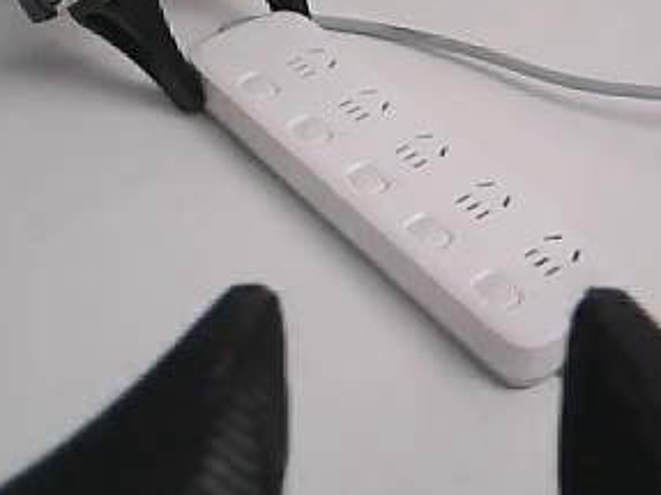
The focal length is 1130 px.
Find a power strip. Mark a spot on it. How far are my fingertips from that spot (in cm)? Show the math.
Where the fingertips would meet: at (428, 425), depth ≈ 12.0 cm
Power strip: at (494, 265), depth ≈ 46.6 cm
Ahead = object depth - fingertip depth = 46.6 - 12.0 = 34.6 cm
Right of the fingertips ≈ 3.1 cm
Down from the fingertips ≈ 3.2 cm
Distance = sqrt(ahead^2 + right^2 + down^2) = sqrt(34.6^2 + 3.1^2 + 3.2^2) = 34.9 cm
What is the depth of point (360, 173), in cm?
50.5
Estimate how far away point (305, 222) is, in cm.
51.6
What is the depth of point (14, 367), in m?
0.449
